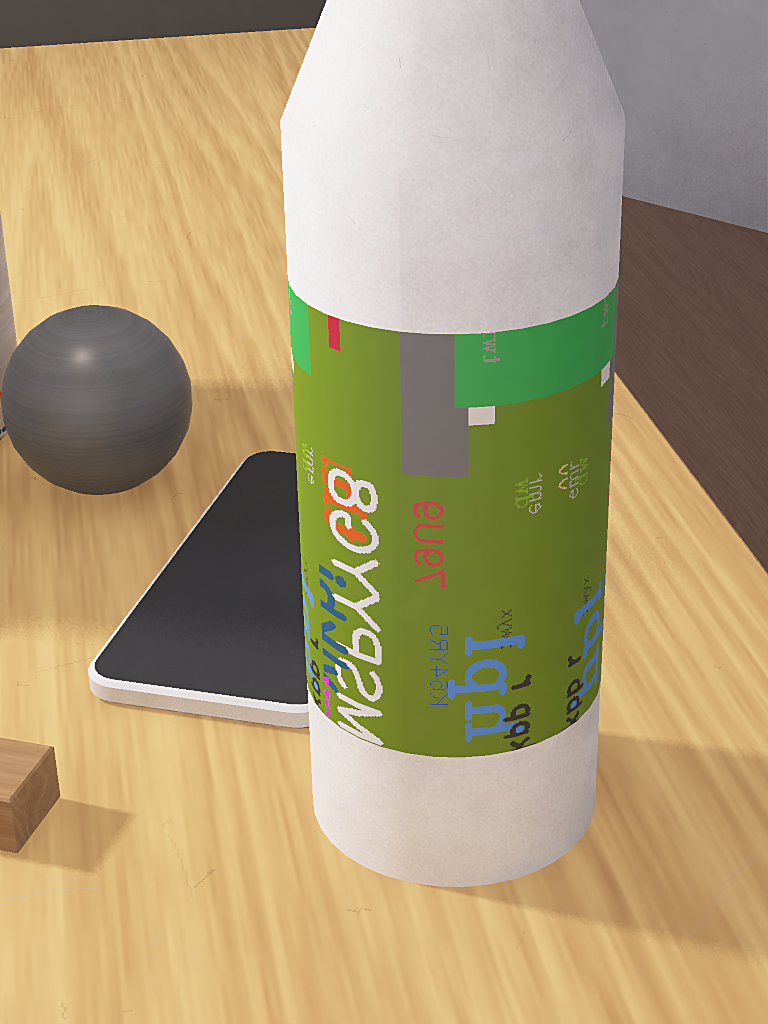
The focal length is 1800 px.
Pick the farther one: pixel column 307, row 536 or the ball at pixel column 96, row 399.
the ball at pixel column 96, row 399

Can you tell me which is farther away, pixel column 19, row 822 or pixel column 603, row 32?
pixel column 603, row 32

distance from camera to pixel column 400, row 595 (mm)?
around 415 millimetres

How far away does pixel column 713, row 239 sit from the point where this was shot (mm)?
around 2891 millimetres

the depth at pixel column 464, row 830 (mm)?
around 444 millimetres

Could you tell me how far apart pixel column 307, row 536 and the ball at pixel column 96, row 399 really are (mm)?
around 192 millimetres

